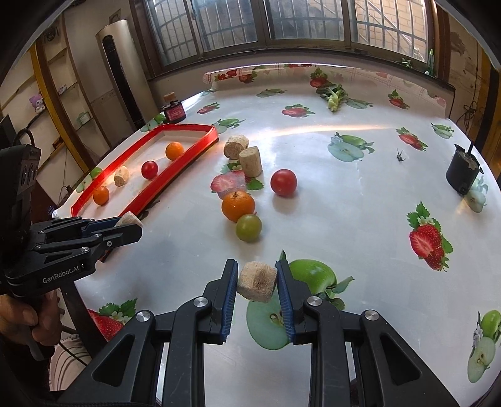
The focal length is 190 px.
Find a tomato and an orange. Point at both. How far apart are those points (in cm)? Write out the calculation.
Tomato: at (284, 181), depth ≈ 21.4 cm
Orange: at (237, 204), depth ≈ 19.6 cm
Difference in the image plane ≈ 5.7 cm
Depth difference = 21.4 − 19.6 = 1.8 cm
Straight-line distance = √(difference in the image plane² + depth difference²) = √(5.7² + 1.8²) = 6.0 cm
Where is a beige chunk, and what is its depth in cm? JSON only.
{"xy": [256, 280], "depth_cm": 10.7}
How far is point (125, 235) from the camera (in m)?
0.15
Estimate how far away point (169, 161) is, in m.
0.33
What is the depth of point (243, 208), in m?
0.20
